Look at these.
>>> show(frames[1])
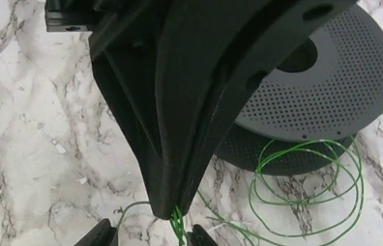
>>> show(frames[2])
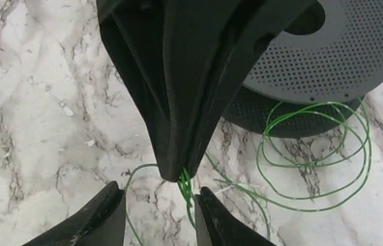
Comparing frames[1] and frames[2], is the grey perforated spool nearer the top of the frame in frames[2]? Yes.
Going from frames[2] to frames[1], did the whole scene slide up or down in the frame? Down.
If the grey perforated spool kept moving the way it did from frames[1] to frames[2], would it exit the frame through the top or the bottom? The top.
